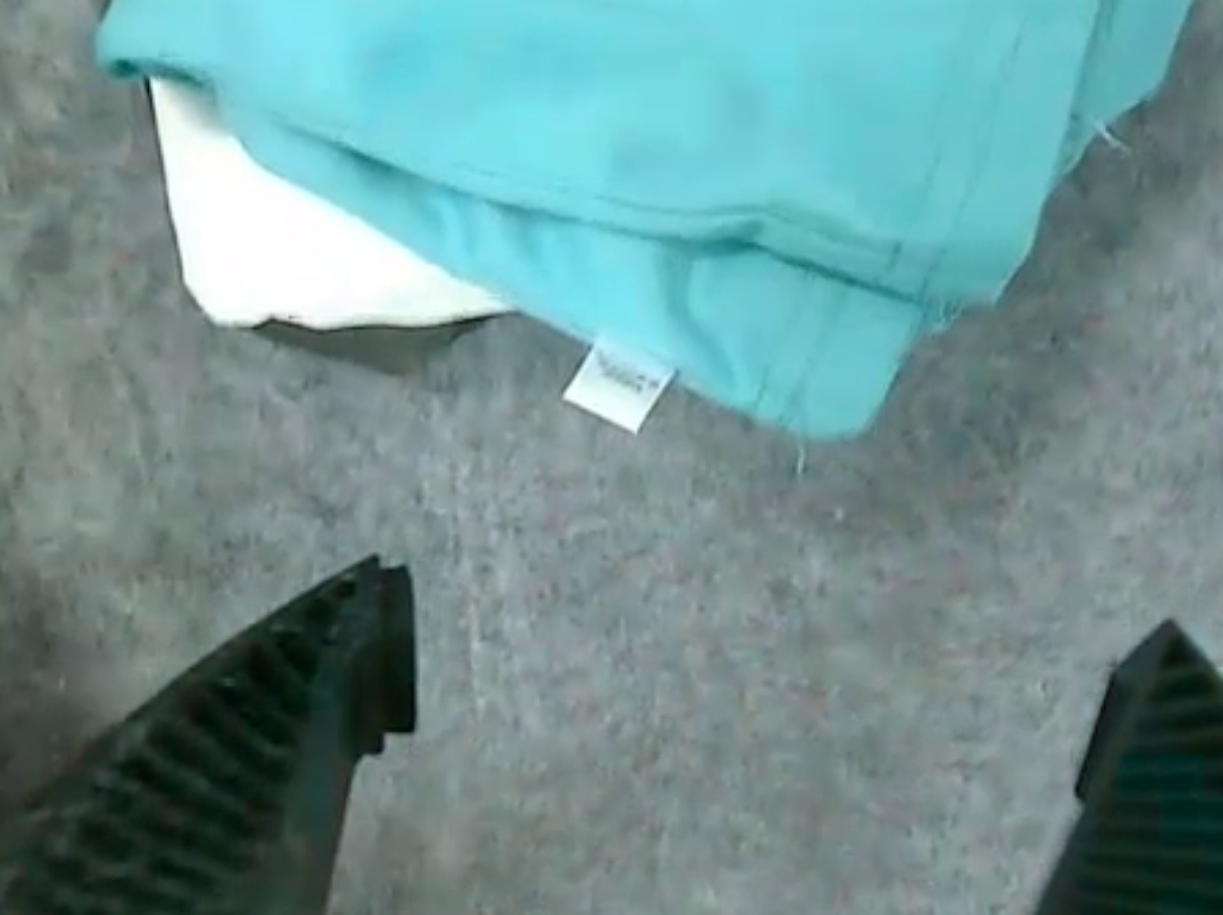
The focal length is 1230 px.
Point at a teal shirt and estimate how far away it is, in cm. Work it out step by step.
Location: (698, 44)
Endpoints: (156, 117), (1118, 117)
Apparent span = 1118 - 156 = 962 px
Real span: about 17.5 cm
Depth = focal length * real span / apparent span = 1230 * 17.5 / 962 = 22.4 cm
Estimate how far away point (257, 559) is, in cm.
27.4
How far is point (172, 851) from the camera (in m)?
0.093
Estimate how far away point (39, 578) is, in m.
0.272
